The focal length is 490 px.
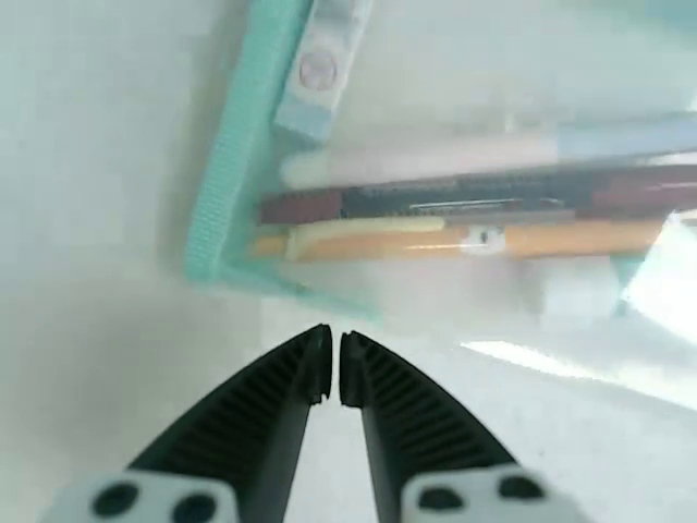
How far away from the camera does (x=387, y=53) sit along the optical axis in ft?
0.533

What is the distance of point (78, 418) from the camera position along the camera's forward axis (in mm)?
192

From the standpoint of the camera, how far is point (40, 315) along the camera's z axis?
18.6cm

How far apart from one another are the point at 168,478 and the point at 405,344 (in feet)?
0.394

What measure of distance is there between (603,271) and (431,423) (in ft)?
0.372

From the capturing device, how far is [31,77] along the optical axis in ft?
0.569

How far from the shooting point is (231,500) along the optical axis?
0.070 meters

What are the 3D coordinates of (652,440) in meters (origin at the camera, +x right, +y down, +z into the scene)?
(0.114, 0.068, 0.183)

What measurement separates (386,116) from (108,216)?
10.6cm

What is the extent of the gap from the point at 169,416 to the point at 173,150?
0.328 feet

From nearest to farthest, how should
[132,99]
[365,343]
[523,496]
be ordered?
[523,496] → [365,343] → [132,99]

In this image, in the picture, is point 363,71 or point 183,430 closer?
point 183,430

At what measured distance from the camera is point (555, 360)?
181 mm

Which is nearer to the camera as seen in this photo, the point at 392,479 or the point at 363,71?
the point at 392,479

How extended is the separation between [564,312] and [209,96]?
0.147 meters

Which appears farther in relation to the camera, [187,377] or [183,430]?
[187,377]

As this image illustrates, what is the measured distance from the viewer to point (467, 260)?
17.4 centimetres

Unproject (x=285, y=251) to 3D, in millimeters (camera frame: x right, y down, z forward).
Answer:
(-21, -1, 176)

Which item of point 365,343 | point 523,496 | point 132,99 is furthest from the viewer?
point 132,99

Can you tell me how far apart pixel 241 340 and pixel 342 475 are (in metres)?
0.065

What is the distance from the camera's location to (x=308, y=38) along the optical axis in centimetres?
16.0

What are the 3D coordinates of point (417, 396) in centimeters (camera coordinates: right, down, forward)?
(1.5, 2.9, 10.1)

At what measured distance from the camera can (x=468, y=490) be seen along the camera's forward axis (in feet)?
0.239
